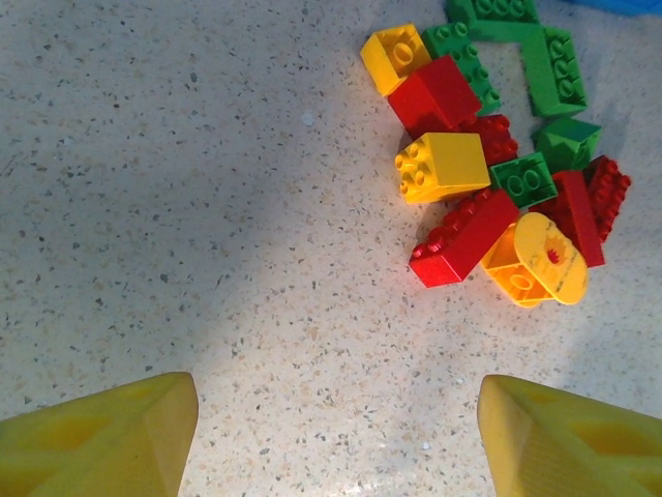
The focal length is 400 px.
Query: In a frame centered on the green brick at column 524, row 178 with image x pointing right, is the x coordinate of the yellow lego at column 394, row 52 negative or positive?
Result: Negative
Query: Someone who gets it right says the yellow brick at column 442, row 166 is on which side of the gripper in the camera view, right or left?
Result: Right
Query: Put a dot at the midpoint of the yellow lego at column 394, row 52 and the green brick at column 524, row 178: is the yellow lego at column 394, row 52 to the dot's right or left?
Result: Left
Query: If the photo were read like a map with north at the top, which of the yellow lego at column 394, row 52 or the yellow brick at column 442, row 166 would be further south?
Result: The yellow brick
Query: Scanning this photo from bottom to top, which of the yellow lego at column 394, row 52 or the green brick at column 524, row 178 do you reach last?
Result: The yellow lego
